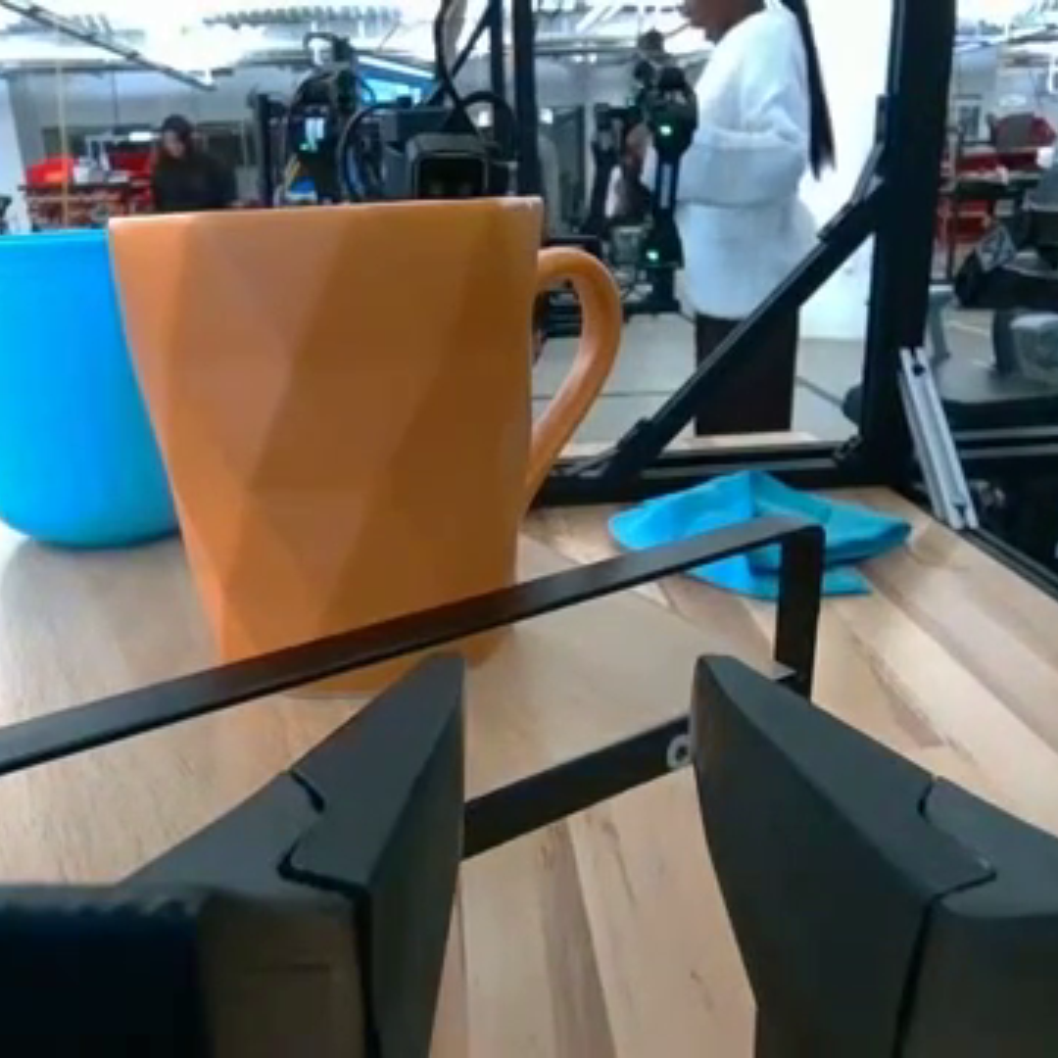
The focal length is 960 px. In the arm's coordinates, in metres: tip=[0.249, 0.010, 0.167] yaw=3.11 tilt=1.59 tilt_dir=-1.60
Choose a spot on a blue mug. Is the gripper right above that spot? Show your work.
Blue mug: at (22, 292)
Spot straight below the gripper: below the picture
Gap right in the picture ≈ -0.146 m
Gap up in the picture ≈ 0.178 m
Picture right, in the arm's axes = (cos(yaw), sin(yaw)) = (cos(3.11), sin(3.11)) = (-1.000, 0.032)
Picture up, in the arm's axes = (-sin(yaw), cos(yaw)) = (-0.032, -1.000)
Move = gap right × picture right + gap up × picture up = -0.146 × (-1.000, 0.032) + 0.178 × (-0.032, -1.000) = (0.140, -0.183) m
Goal = tip + move = (0.249, 0.010) + (0.140, -0.183) = (0.389, -0.173) m
Length of the move = √(0.140² + (-0.183)²) = 0.230 m
Lined up (within 0.02 m)? 0.230 ≥ 0.02, so no
